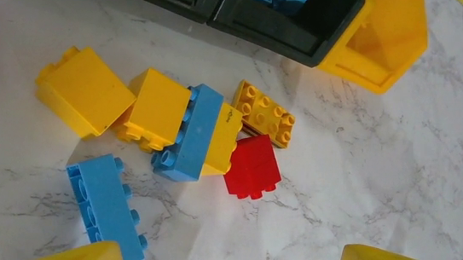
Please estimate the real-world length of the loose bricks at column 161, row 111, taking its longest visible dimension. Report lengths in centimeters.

approximately 4.7 centimeters

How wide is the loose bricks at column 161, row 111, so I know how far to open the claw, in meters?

approximately 0.032 meters

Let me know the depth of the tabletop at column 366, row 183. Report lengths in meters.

approximately 0.396 meters

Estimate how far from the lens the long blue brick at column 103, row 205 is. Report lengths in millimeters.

approximately 179 millimeters

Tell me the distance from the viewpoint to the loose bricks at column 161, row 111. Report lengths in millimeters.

approximately 204 millimeters

